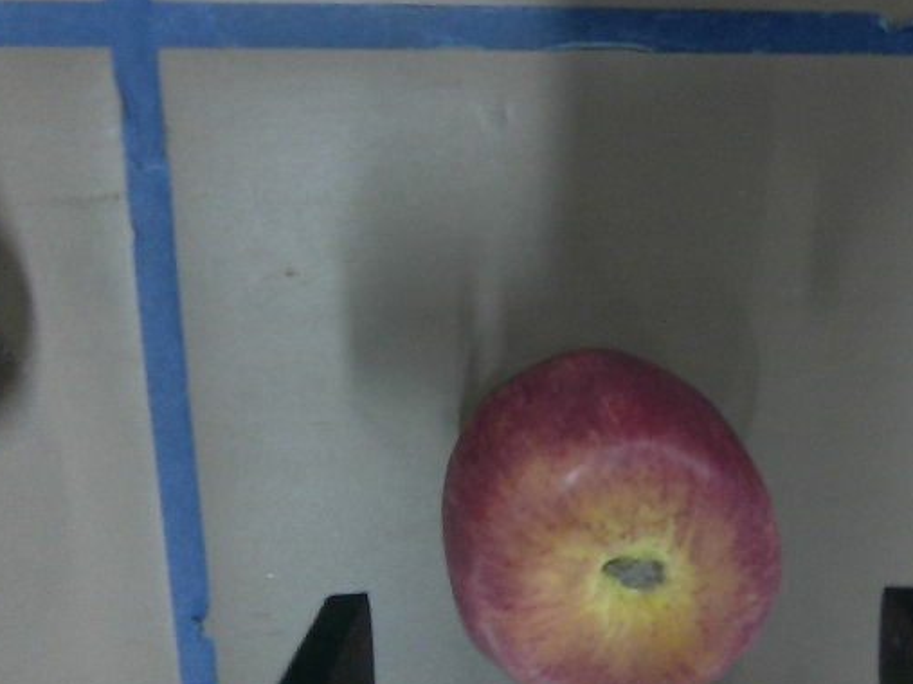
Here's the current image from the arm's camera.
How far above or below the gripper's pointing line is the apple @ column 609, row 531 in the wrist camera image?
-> 1.3 cm up
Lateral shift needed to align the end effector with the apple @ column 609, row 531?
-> 0.2 cm to the left
